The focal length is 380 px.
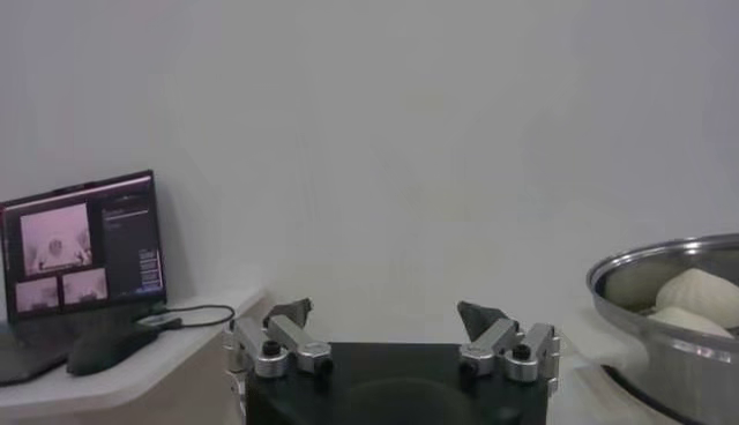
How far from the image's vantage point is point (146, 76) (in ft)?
2.341

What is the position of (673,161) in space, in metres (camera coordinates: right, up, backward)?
(0.471, 0.082, -0.585)

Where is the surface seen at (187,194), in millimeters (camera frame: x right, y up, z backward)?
(-351, 37, -723)

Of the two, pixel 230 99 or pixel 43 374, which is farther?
pixel 230 99

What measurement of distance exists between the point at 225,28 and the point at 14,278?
2.122 feet

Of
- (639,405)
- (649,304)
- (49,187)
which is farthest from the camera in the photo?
(49,187)

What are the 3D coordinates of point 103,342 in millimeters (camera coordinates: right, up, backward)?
(-327, -156, -458)

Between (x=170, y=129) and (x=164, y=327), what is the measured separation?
374 mm

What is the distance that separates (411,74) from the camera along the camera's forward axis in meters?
0.636

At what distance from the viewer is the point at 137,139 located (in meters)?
0.729

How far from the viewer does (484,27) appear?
610mm

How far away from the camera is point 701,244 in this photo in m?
0.437

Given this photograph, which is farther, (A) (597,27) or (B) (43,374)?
(A) (597,27)

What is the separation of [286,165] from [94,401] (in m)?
0.431

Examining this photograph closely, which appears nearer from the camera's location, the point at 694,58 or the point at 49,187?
the point at 694,58

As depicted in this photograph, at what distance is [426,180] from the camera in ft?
2.133

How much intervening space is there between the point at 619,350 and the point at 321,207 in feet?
1.622

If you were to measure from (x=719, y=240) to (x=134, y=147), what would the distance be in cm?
92.4

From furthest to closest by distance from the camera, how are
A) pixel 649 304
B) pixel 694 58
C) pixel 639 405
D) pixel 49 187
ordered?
pixel 49 187 → pixel 694 58 → pixel 649 304 → pixel 639 405

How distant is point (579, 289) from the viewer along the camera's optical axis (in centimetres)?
62.8

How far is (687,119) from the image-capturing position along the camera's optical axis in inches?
22.67

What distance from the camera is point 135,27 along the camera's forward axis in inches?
27.80

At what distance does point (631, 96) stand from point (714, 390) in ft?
1.578
